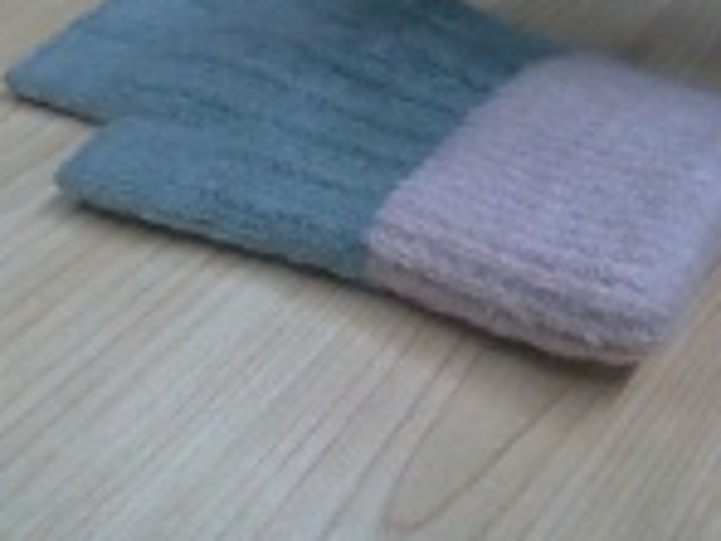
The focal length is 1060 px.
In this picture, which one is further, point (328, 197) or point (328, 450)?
point (328, 197)

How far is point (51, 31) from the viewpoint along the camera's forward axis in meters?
0.26

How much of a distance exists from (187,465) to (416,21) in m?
0.13

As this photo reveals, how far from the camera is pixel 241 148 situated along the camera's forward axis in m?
0.21

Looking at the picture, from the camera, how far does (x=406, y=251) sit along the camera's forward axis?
0.608ft

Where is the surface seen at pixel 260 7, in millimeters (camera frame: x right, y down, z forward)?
(-24, -64, 251)

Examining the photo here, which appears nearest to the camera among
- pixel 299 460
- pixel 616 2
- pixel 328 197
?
pixel 299 460

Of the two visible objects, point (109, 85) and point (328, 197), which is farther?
point (109, 85)

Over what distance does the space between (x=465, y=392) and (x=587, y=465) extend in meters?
0.02

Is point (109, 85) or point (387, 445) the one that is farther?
point (109, 85)

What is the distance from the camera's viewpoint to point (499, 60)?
0.23 meters

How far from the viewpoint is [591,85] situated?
0.705ft

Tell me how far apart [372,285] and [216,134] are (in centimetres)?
4.8

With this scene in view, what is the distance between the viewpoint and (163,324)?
7.25 inches

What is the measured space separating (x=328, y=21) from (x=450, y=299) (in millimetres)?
92

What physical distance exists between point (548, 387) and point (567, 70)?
0.08 m

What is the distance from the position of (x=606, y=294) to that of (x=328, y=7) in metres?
0.12

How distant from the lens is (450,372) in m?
0.18

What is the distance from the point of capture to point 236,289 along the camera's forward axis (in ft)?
0.63

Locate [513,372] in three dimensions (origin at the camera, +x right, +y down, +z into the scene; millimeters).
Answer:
(25, 17, 179)

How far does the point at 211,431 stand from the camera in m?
0.17

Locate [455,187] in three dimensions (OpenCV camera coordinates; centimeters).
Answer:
(1.7, -1.5, 19.3)

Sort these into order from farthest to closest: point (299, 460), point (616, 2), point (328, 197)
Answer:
point (616, 2) → point (328, 197) → point (299, 460)
